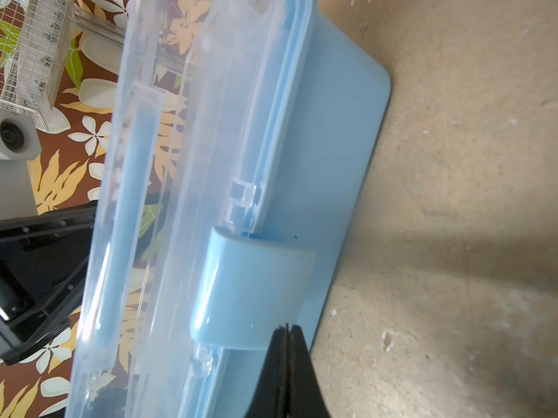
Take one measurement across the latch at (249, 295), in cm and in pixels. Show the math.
Real size ≈ 5.0 cm
Edges: (236, 350), (264, 240)
Size in pixels = √((264 - 236)² + (350 - 240)²) = 114 px
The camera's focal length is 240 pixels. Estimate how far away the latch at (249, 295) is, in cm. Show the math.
Depth = focal length × real size / size in pixels = 240 × 5.0 / 114 = 10.5 cm
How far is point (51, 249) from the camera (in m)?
0.14
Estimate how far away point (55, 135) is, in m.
0.59
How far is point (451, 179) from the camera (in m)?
0.11
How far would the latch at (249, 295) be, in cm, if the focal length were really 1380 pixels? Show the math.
Depth = focal length × real size / size in pixels = 1380 × 5.0 / 114 = 60.5 cm
